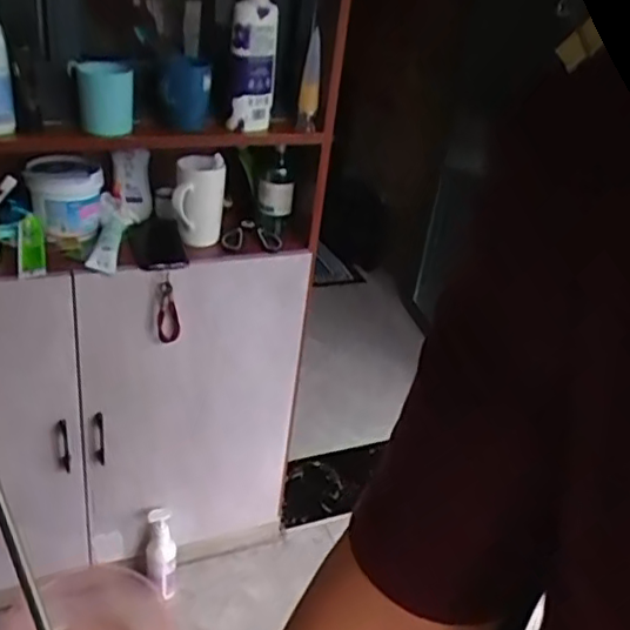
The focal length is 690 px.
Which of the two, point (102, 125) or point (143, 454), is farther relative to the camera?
point (143, 454)

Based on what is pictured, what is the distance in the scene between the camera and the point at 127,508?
1373 mm

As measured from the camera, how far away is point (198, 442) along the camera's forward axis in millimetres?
1386

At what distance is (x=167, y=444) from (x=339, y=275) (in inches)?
61.64

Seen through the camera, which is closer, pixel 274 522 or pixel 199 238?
pixel 199 238

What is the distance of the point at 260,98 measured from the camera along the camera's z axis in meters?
1.138

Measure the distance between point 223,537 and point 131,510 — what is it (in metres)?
0.288

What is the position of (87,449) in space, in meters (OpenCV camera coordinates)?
(-0.420, 0.249, 1.255)

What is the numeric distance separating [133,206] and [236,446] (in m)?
0.540

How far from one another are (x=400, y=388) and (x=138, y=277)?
4.363 ft

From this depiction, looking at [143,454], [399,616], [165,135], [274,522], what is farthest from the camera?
[274,522]

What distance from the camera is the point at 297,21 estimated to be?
3.726 feet

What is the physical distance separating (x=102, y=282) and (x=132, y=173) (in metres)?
0.258

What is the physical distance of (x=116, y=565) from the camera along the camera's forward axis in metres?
1.439

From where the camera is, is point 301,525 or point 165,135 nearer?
point 165,135

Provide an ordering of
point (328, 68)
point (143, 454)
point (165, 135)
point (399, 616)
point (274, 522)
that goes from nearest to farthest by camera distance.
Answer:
point (399, 616), point (165, 135), point (328, 68), point (143, 454), point (274, 522)

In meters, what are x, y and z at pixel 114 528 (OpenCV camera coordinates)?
(-0.407, 0.433, 1.381)

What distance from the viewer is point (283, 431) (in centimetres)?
151.2

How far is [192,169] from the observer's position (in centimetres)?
117.1

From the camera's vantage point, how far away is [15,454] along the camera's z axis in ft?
3.941

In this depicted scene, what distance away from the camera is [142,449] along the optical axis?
51.88 inches

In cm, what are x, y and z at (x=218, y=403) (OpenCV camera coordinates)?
(-19.3, 17.6, 136.3)

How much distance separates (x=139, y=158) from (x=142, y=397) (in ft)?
1.438
